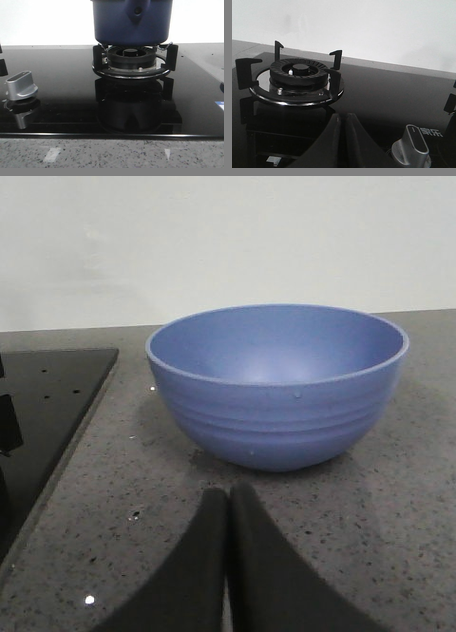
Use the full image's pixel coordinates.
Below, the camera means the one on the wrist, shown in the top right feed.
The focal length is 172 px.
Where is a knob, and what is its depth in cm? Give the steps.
Pixel: (412, 143)
Opposite edges: (392, 146), (427, 146)
Apparent span = 427 - 392 = 35 px
Actual span ≈ 3.9 cm
Depth = focal length * actual span / apparent span = 172 * 3.9 / 35 = 19.2 cm
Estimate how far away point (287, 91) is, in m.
0.292
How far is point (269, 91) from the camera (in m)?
0.288
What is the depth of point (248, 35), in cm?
59.0
